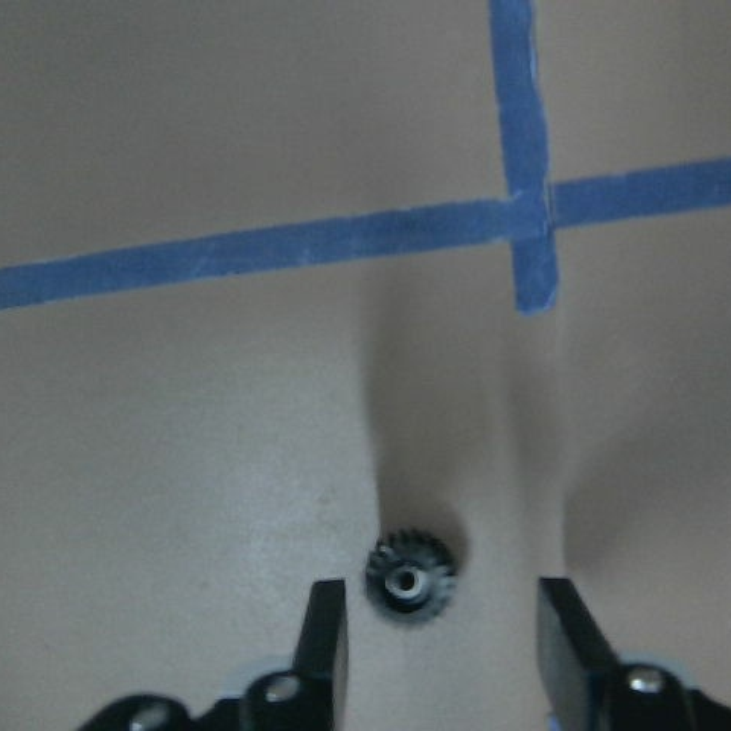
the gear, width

Looks like 2.2 cm.

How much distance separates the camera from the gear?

About 17.6 cm.

